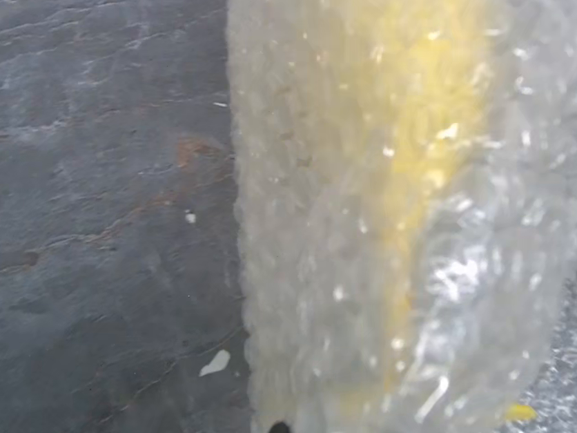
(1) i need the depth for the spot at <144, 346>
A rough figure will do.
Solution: 18cm
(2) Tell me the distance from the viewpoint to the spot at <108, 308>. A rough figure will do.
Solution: 18cm
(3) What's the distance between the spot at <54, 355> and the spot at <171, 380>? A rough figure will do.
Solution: 4cm
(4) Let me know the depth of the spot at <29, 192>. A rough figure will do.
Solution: 18cm
